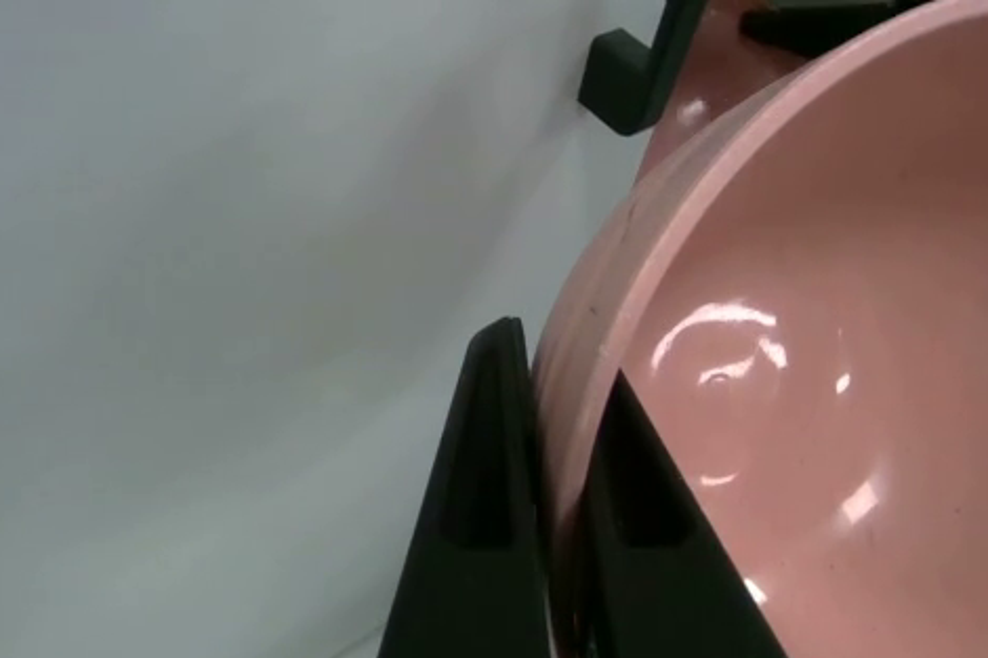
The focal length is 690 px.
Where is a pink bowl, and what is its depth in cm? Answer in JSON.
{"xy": [862, 291], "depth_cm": 15.0}
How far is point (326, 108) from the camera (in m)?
0.156
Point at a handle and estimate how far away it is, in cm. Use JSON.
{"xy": [629, 76], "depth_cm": 18.5}
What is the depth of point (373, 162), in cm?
17.7
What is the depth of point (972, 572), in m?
0.152
